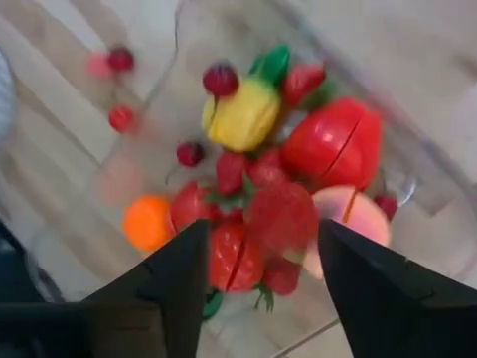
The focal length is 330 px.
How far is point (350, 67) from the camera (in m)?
0.224
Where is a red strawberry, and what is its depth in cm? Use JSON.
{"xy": [234, 163], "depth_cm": 22.5}
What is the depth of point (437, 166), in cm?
21.6
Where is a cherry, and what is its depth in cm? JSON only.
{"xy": [220, 78], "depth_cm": 20.3}
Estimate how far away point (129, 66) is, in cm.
28.7
